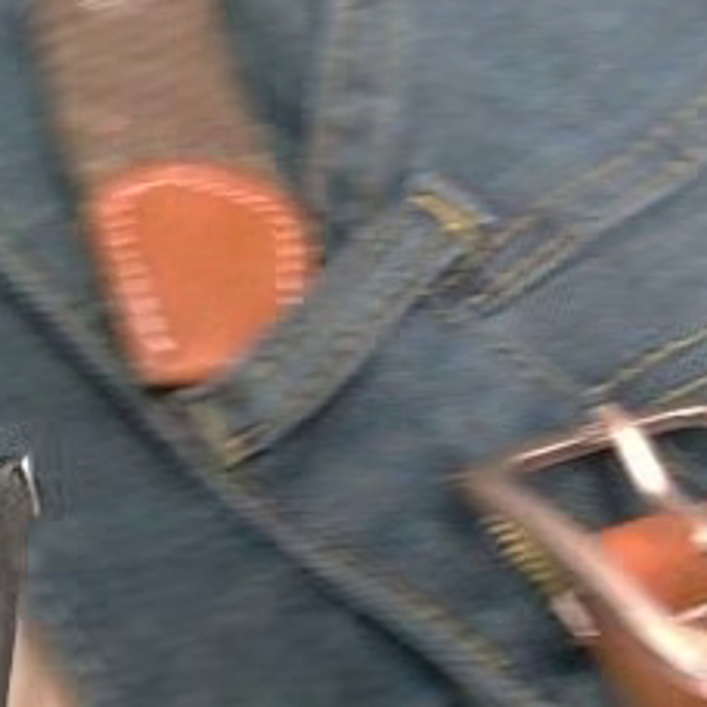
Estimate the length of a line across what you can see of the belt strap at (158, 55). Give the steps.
True size ≈ 2.7 cm
Edge pixels: (47, 79), (226, 41)
Size in pixels = √((226 - 47)² + (79 - 41)²) = 183 px
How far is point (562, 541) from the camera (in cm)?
13.1
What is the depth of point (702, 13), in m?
0.194
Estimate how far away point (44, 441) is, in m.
0.155
